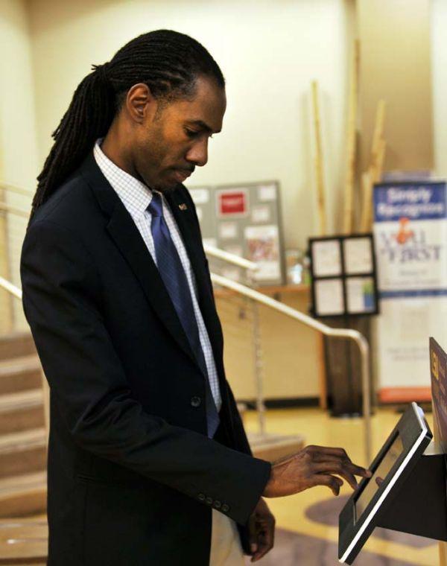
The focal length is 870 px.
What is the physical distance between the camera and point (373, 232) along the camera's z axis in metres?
6.74

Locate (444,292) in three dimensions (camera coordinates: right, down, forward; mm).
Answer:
(1692, 71, 6680)

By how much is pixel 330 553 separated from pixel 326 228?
3704 millimetres

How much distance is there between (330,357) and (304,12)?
2.91 metres

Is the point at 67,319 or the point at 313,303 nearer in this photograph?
the point at 67,319

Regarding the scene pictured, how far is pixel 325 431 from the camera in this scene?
6.46m

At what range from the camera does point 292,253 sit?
24.0 feet

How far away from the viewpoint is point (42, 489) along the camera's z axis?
457cm

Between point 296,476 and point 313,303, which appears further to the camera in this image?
point 313,303

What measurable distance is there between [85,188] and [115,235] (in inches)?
4.1

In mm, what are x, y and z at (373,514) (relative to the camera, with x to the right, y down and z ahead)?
(218, 337, 1269)

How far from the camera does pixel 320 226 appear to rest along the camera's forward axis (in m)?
7.20

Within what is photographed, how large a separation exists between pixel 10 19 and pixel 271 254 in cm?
292

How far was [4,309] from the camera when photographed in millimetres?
6445

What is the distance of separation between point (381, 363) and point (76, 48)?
149 inches

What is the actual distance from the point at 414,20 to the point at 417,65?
36 cm

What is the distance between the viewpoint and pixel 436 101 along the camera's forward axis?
23.7 ft

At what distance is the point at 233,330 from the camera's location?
7434 millimetres

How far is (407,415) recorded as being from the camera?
143 cm

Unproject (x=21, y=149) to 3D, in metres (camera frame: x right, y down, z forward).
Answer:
(-1.69, -1.12, 7.28)

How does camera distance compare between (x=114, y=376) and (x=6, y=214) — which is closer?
(x=114, y=376)
